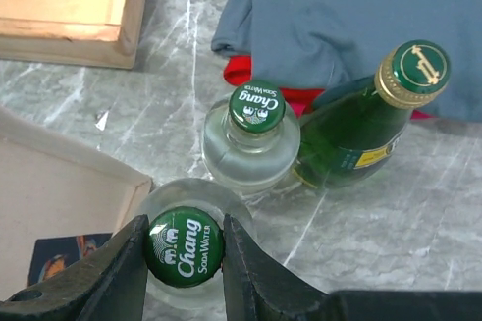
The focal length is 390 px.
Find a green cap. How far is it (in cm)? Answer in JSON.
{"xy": [186, 243], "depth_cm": 13.2}
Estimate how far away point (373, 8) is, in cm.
30.1
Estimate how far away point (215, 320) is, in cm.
33.2
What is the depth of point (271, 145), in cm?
21.7
